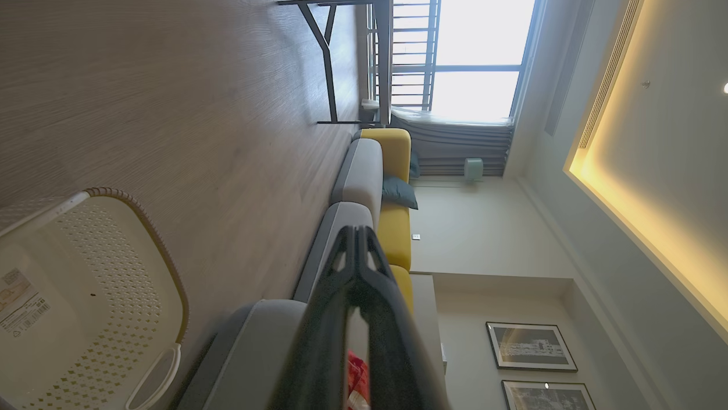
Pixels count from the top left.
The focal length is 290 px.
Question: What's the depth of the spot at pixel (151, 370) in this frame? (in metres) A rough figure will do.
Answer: Approximately 0.43 m

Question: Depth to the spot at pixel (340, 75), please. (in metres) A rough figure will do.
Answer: Approximately 2.43 m

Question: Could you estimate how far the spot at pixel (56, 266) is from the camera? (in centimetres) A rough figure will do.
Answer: Approximately 39 cm

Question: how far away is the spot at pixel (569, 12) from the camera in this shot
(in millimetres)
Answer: Approximately 2827 mm

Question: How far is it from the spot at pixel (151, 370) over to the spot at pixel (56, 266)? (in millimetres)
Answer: Approximately 206 mm

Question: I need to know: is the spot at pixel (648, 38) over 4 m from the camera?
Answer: No

